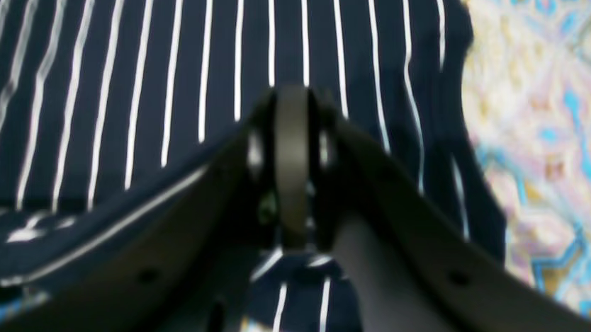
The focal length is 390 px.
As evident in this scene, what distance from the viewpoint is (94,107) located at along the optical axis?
11.62 inches

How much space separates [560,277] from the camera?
0.240 meters

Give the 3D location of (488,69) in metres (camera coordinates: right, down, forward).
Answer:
(0.142, -0.071, 0.278)

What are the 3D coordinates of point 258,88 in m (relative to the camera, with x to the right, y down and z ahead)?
(-0.028, -0.059, 0.289)

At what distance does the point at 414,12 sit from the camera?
0.964 feet

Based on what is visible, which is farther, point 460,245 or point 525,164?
point 525,164

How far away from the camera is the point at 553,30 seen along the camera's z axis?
28.1 centimetres

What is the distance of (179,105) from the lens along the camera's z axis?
290 mm

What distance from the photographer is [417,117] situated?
0.272 m

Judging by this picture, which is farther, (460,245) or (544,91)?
(544,91)

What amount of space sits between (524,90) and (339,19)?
0.478ft

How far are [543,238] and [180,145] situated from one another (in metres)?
0.250

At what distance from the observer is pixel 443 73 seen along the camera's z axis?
0.917ft

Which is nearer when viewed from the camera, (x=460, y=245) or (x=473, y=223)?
(x=460, y=245)

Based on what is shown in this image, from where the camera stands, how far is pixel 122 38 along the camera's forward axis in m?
0.309

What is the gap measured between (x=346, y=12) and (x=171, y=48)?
0.465 ft

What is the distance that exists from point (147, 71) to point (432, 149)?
0.221 meters

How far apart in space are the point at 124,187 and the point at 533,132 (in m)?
0.287

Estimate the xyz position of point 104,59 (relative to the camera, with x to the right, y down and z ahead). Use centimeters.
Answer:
(-15.2, -8.5, 30.5)

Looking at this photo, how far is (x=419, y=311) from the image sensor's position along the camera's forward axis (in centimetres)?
6.0

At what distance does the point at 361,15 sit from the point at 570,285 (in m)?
0.231
